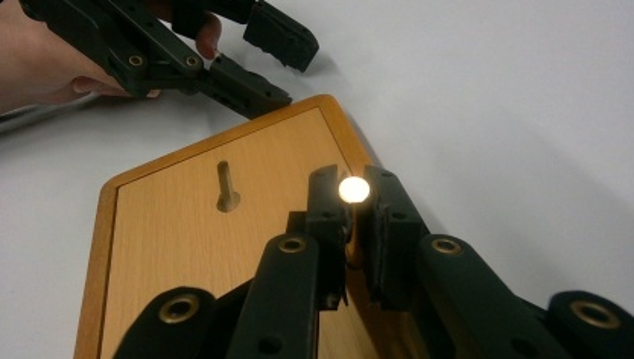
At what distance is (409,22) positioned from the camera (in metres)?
0.216

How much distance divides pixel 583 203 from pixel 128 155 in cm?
22.9

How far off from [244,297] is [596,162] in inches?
5.71

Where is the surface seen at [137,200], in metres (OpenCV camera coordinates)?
(-0.075, 0.009, 0.137)

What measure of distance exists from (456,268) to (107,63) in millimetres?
158

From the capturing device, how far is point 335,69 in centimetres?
20.4

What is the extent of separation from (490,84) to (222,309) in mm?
167

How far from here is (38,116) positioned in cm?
25.1

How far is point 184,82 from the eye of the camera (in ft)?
0.494

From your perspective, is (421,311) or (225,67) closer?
(421,311)

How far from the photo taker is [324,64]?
20.9cm

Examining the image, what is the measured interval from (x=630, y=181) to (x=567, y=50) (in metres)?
0.082

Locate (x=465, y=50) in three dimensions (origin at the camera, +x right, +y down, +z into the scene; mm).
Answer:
(85, -73, 187)

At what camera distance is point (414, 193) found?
0.464ft

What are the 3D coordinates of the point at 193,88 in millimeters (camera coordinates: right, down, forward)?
(-58, -43, 156)

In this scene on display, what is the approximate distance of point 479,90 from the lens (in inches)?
6.56

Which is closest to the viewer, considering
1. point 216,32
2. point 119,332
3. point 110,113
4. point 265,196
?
point 119,332

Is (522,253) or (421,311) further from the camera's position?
(522,253)

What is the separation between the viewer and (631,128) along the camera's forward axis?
13.6 cm

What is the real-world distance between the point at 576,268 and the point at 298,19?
0.229m

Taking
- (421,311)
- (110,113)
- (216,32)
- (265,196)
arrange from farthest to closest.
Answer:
(110,113) → (216,32) → (265,196) → (421,311)

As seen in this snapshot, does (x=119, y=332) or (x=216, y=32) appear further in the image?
(x=216, y=32)

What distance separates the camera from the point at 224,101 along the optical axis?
0.164m
